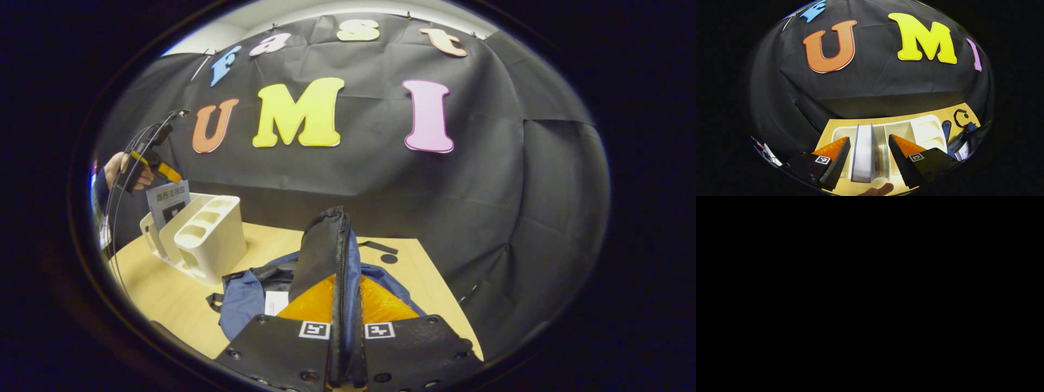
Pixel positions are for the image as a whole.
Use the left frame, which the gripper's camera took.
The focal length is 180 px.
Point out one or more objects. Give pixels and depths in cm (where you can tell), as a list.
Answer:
- wooden table [157, 288]
- blue schoolbag [245, 299]: 28.7 cm
- bookshelf [208, 245]: 29.9 cm
- white book [276, 302]

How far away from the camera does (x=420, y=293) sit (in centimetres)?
38.0

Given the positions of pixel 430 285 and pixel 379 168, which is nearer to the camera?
pixel 430 285

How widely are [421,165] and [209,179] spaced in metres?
0.877

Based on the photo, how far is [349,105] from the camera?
49.9cm

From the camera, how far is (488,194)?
47.7 centimetres

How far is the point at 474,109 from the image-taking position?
0.394 meters

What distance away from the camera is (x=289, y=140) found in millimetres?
567

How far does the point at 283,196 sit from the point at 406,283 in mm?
521

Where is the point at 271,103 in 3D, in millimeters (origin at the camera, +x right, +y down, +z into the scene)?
(-278, -477, 530)

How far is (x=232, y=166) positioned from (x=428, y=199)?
2.546 ft

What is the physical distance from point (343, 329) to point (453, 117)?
652 millimetres

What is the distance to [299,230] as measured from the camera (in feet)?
2.233

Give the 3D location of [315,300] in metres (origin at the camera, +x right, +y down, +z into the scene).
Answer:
(-0.017, 0.064, 0.099)

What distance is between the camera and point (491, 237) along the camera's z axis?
514 millimetres

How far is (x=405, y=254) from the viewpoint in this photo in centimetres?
55.7

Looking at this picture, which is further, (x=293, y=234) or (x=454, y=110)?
(x=293, y=234)

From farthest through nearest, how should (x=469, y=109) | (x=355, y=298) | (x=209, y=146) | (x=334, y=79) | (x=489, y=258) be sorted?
(x=209, y=146) → (x=489, y=258) → (x=334, y=79) → (x=469, y=109) → (x=355, y=298)
